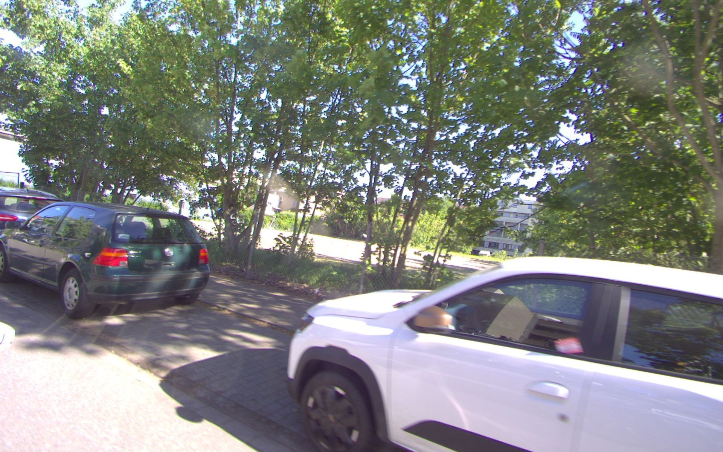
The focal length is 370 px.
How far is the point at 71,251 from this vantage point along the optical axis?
15.5 ft

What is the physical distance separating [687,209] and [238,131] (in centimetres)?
1006

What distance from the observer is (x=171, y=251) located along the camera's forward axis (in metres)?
5.08

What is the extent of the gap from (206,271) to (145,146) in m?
6.33

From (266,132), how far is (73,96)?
9.56 metres

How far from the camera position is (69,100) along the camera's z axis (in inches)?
526

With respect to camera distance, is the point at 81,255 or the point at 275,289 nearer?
the point at 81,255

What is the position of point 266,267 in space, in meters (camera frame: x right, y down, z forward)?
(-2.23, 0.70, 8.51)

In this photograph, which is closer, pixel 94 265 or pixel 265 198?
pixel 94 265

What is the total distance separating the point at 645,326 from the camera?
6.47ft

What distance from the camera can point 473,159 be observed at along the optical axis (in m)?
7.53

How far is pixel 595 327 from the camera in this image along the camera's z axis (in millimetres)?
2782

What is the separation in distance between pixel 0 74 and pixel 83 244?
564 inches

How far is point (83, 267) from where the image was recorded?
15.0ft

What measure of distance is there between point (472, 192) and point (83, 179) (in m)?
15.4

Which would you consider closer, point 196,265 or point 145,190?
point 196,265

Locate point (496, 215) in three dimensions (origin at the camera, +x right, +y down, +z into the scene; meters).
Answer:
(3.87, -0.58, 10.78)

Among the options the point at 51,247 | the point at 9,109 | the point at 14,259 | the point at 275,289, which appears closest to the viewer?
the point at 51,247

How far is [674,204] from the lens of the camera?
540 centimetres

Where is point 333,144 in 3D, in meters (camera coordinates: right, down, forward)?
(-0.71, -2.11, 8.87)

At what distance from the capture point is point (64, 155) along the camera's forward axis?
48.2 feet

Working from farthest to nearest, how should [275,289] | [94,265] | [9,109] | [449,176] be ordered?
[9,109]
[449,176]
[275,289]
[94,265]

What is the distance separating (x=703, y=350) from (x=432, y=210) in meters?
7.20
